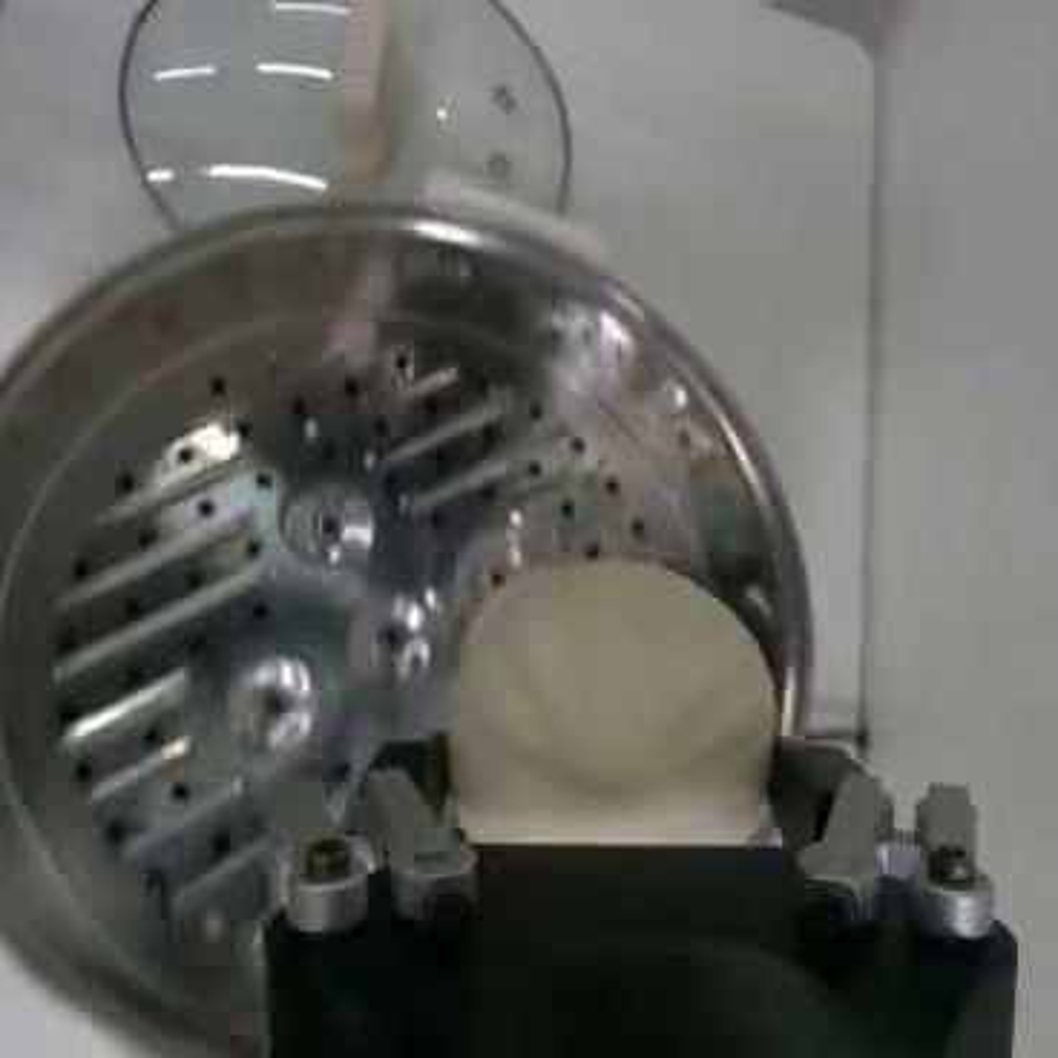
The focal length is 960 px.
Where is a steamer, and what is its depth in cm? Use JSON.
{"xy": [182, 616], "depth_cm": 36.2}
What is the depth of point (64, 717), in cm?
33.9
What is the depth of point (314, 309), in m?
0.401
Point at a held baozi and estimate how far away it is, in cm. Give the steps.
Position in the image: (602, 697)
Edges: (459, 700), (775, 704)
Apparent span = √((775 - 459)² + (704 - 700)²) = 316 px
Actual span ≈ 7.6 cm
Distance from the camera = focal length × actual span / apparent span = 960 × 7.6 / 316 = 23.1 cm
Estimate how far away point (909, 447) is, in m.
0.615
